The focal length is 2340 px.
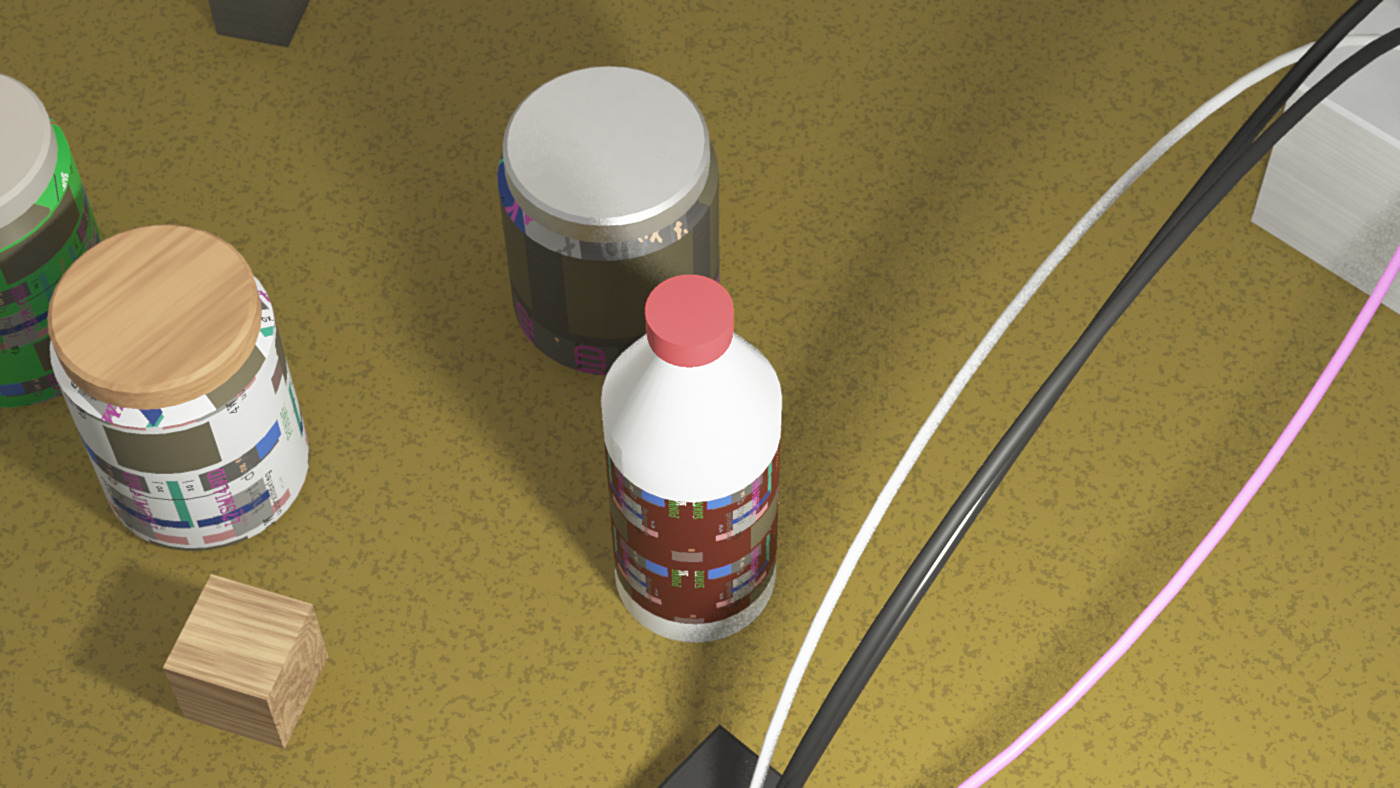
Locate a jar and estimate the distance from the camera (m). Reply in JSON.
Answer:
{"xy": [179, 386], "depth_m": 0.857}

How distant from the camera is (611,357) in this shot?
38.51 inches

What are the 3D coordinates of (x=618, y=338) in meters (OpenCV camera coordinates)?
(-0.034, -0.023, 0.967)

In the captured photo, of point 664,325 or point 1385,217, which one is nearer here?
point 664,325

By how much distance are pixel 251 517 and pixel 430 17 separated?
0.29 m

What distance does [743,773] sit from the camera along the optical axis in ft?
2.79

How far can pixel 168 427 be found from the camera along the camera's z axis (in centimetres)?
86.9

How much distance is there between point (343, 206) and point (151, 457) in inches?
7.99

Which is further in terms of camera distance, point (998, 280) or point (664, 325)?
point (998, 280)

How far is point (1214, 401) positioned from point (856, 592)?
7.06 inches

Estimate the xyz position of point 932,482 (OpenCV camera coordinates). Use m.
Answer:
(0.096, 0.037, 0.965)

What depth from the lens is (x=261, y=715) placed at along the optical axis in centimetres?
88.0

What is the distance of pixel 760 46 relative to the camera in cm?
110.1

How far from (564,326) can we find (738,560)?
0.14 meters

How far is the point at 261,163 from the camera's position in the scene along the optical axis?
3.493 feet

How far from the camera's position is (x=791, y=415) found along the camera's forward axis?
0.98 m

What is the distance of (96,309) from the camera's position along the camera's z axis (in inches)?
34.40

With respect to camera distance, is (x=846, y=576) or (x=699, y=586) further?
(x=699, y=586)
